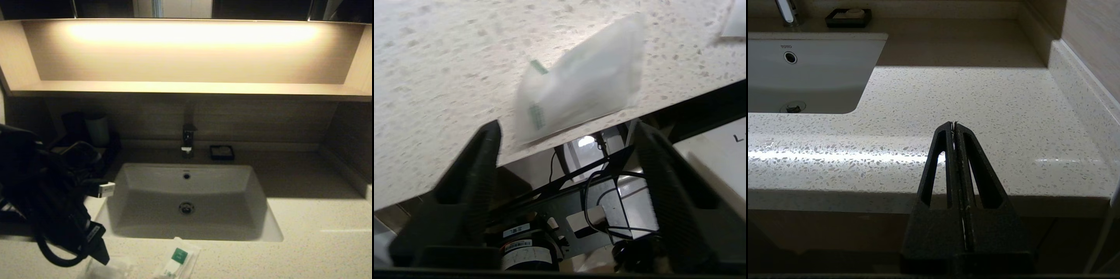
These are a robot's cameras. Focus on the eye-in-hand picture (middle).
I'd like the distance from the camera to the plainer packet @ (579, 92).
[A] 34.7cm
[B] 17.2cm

B

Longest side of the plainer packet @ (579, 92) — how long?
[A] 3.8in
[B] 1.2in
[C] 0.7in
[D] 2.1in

A

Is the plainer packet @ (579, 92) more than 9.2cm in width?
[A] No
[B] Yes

A

